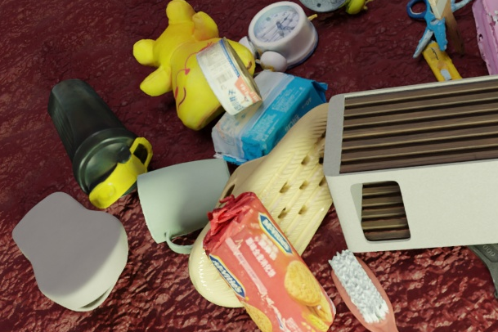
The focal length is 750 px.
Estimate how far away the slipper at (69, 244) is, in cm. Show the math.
Edge pixels: (16, 224), (117, 281)
Actual span parallel to the image plane ~ 13.7 cm
Span in pixels = sqrt((117 - 16)**2 + (281 - 224)**2) = 116 px
Depth = focal length * actual span / span in pixels = 750 * 13.7 / 116 = 88.6 cm
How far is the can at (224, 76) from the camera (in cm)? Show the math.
Edge pixels: (209, 45), (247, 108)
Actual span parallel to the image plane ~ 8.7 cm
Span in pixels = sqrt((247 - 209)**2 + (108 - 45)**2) = 74 px
Depth = focal length * actual span / span in pixels = 750 * 8.7 / 74 = 88.2 cm
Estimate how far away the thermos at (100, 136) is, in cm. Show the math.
Edge pixels: (60, 81), (133, 191)
Actual span parallel to the image plane ~ 17.4 cm
Span in pixels = sqrt((133 - 60)**2 + (191 - 81)**2) = 132 px
Depth = focal length * actual span / span in pixels = 750 * 17.4 / 132 = 98.9 cm
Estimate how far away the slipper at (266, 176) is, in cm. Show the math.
Edge pixels: (326, 103), (208, 300)
Actual span parallel to the image plane ~ 25.2 cm
Span in pixels = sqrt((326 - 208)**2 + (300 - 103)**2) = 230 px
Depth = focal length * actual span / span in pixels = 750 * 25.2 / 230 = 82.2 cm
